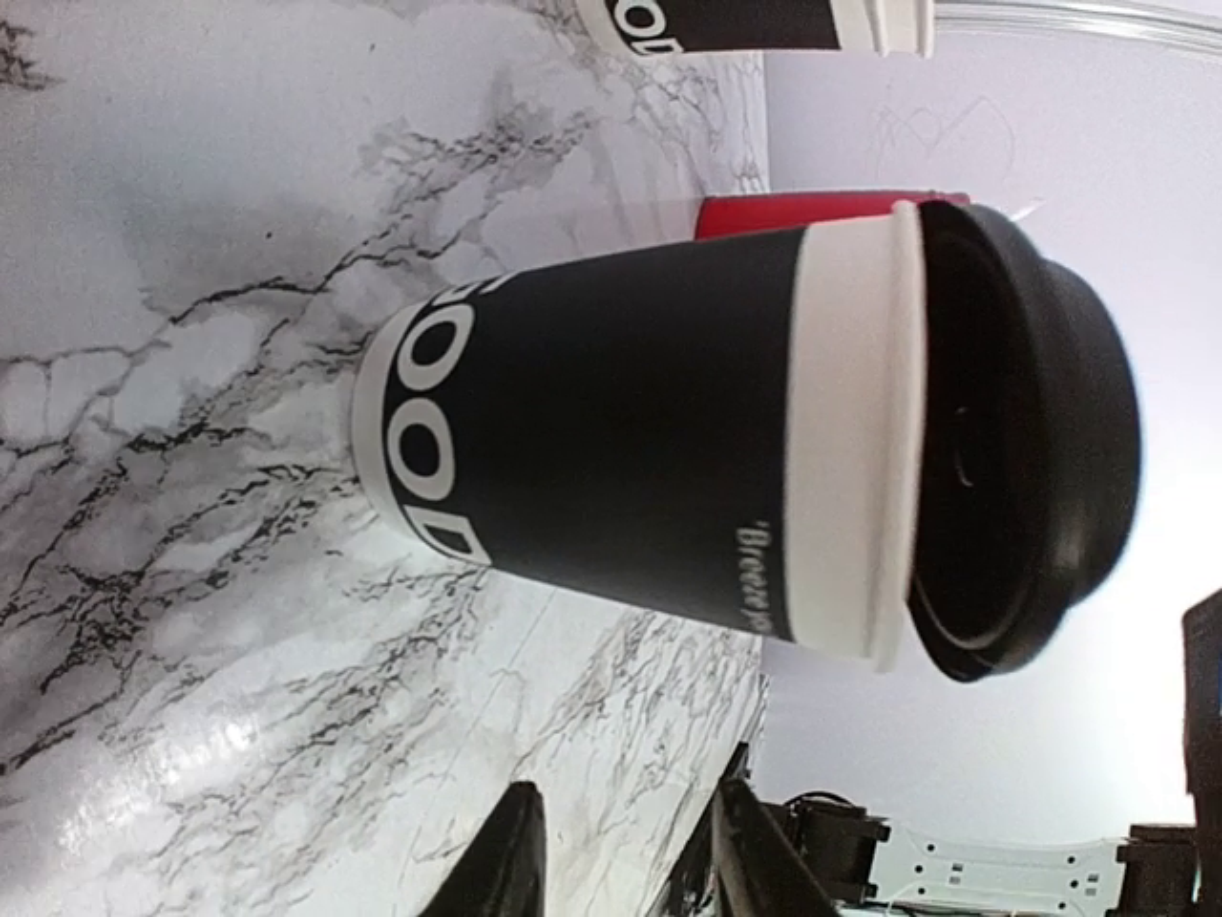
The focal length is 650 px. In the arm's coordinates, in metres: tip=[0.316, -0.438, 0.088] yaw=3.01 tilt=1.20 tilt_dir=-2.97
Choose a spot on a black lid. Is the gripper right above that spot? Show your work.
Black lid: pixel (1033, 434)
Going straight down, the gripper lands at: (312, 706)
Offset right in the picture ≈ 0.009 m
Offset up in the picture ≈ 0.059 m
Picture right, in the arm's axes = (cos(yaw), sin(yaw)) = (cos(3.01), sin(3.01)) = (-0.991, 0.131)
Picture up, in the arm's axes = (-sin(yaw), cos(yaw)) = (-0.131, -0.991)
Move = offset right × picture right + offset up × picture up = 0.009 × (-0.991, 0.131) + 0.059 × (-0.131, -0.991) = (-0.017, -0.057) m
Goal = tip + move = (0.316, -0.438) + (-0.017, -0.057) = (0.299, -0.495) m
Length of the move = √((-0.017)² + (-0.057)²) = 0.059 m
Lined up (within 0.02 m)? 0.059 ≥ 0.02, so no
